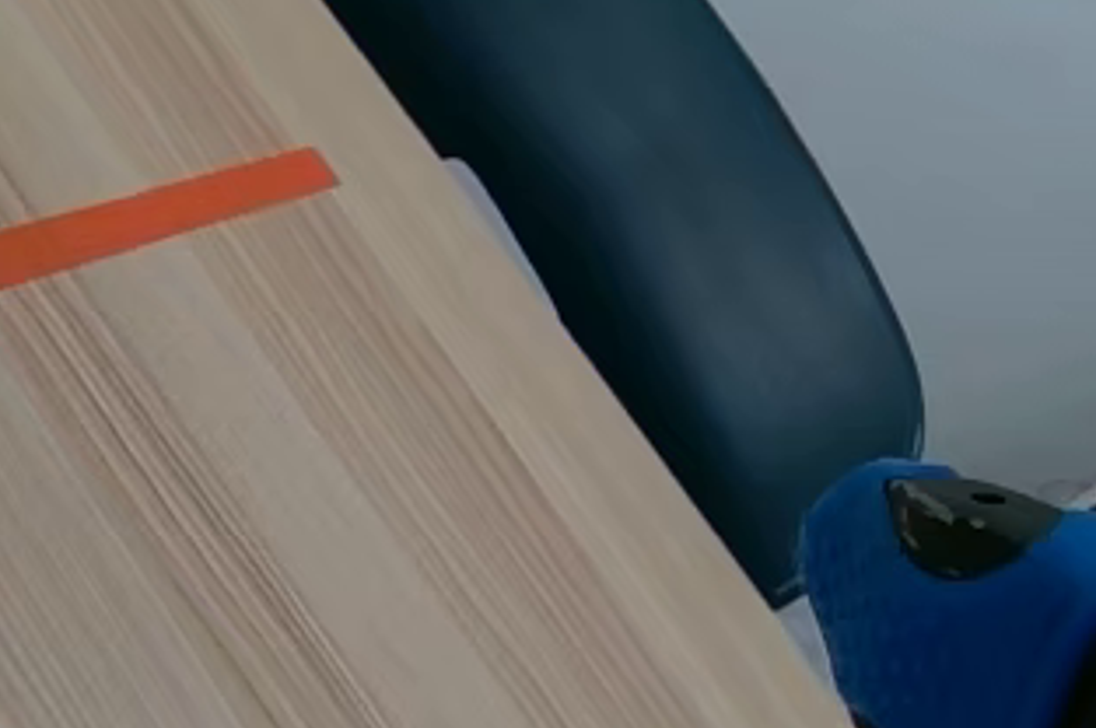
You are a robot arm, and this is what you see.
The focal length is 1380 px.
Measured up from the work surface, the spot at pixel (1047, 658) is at 30.2 cm.
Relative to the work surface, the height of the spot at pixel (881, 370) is 6.6 cm.
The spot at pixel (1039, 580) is 30.4 cm above the work surface.
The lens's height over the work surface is 34.6 cm.
